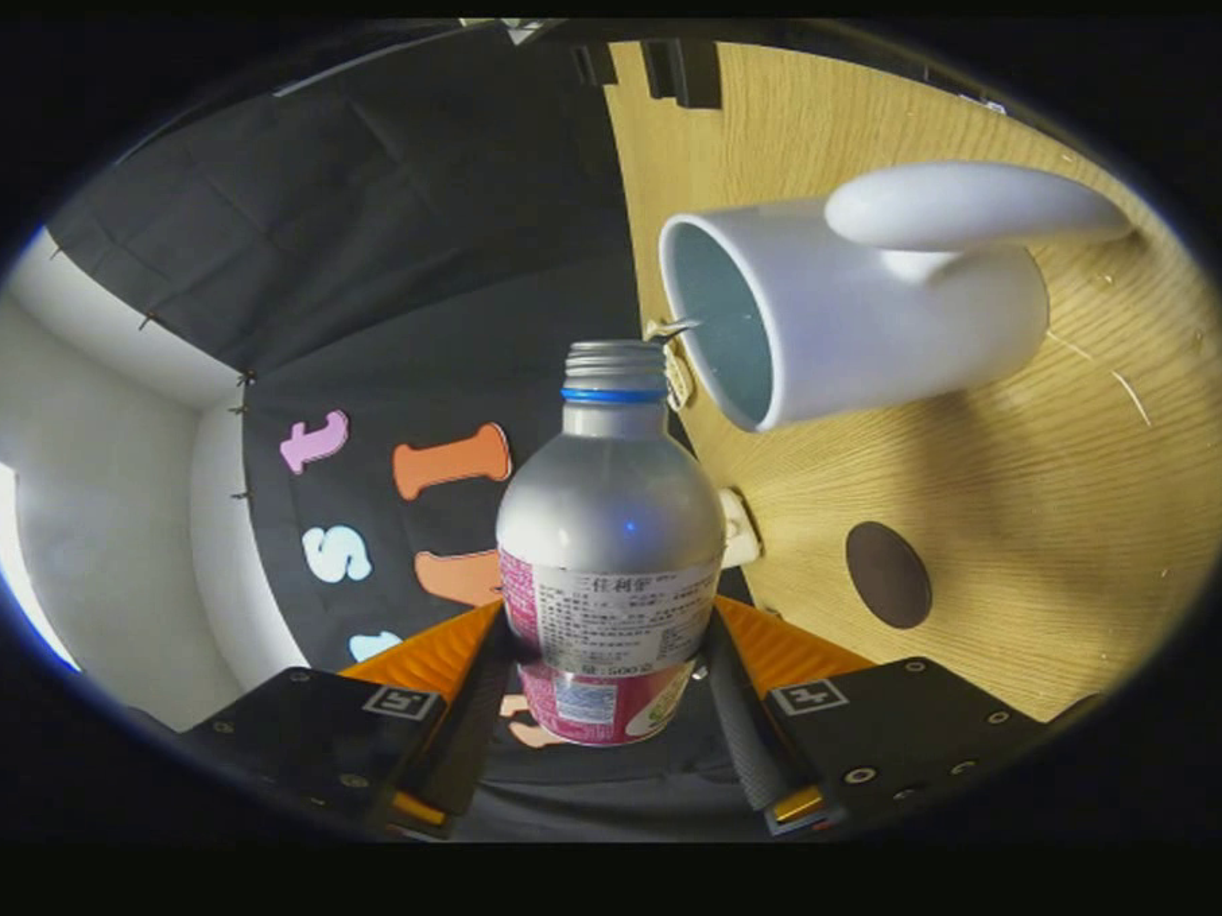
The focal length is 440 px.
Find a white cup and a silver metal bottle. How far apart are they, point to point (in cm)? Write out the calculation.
White cup: pixel (865, 294), depth ≈ 8.1 cm
Silver metal bottle: pixel (608, 516), depth ≈ 9.8 cm
Difference across the image ≈ 8.3 cm
Depth difference = 9.8 - 8.1 = 1.7 cm
Distance = √(difference across the image² + depth difference²) = √(8.3² + 1.7²) = 8.5 cm
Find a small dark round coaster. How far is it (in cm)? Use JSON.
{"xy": [888, 577], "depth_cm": 21.7}
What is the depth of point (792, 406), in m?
0.101
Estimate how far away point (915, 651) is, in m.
0.189
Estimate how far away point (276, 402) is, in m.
1.021
